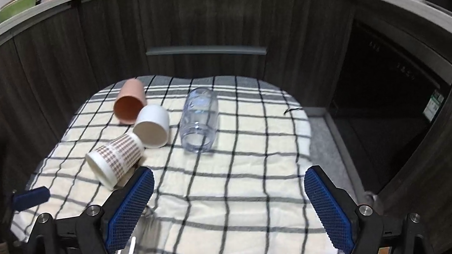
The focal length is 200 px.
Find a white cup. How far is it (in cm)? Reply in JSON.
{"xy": [152, 123], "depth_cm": 32.8}
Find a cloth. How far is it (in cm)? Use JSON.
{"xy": [230, 234], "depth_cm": 23.9}
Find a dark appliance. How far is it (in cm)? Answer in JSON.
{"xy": [393, 85], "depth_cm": 51.1}
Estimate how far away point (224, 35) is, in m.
0.861
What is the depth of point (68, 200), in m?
0.246
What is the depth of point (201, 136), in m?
0.380
